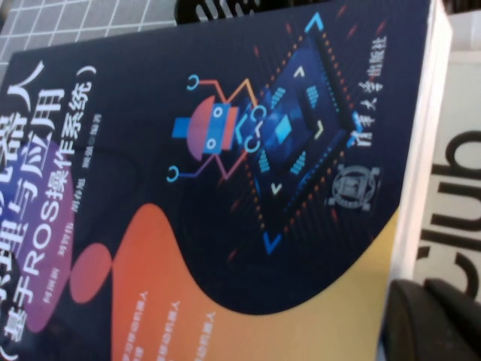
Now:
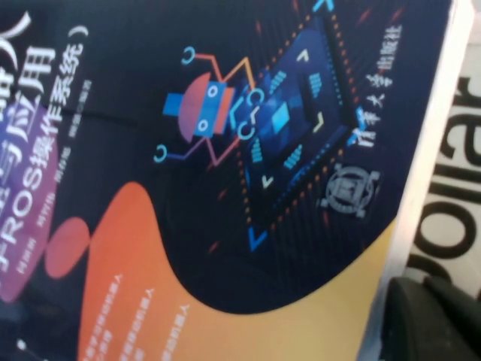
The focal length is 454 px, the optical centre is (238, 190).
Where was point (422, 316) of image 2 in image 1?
on the gripper
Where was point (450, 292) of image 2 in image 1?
on the gripper
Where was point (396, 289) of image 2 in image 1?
on the gripper
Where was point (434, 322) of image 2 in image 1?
on the gripper
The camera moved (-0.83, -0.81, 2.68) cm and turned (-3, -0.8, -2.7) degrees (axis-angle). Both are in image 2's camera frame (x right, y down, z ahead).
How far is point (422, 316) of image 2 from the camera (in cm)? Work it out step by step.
In image 1: it moves with the camera, so can't triangulate
Estimated depth ≈ 9.4 cm
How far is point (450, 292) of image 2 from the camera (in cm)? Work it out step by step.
In image 1: it moves with the camera, so can't triangulate
Estimated depth ≈ 10.5 cm
